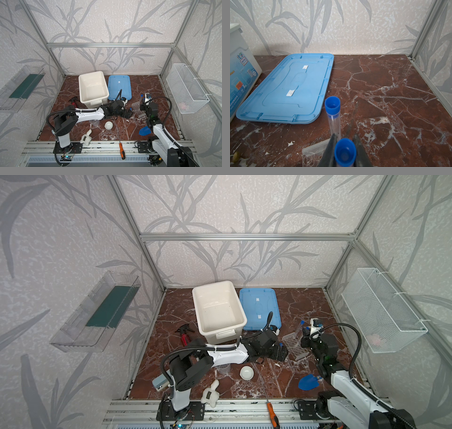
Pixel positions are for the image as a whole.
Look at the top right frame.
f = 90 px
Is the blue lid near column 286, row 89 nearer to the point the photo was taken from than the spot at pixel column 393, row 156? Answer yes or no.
No.

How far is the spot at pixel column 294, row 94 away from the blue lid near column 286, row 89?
4.5 cm.

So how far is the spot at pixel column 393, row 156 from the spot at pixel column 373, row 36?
45.6 cm.

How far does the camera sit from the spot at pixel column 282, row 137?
23.5 cm.

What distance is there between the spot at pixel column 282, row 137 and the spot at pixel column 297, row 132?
3.5 cm.

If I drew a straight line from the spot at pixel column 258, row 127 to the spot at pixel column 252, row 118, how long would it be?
3.6 cm.

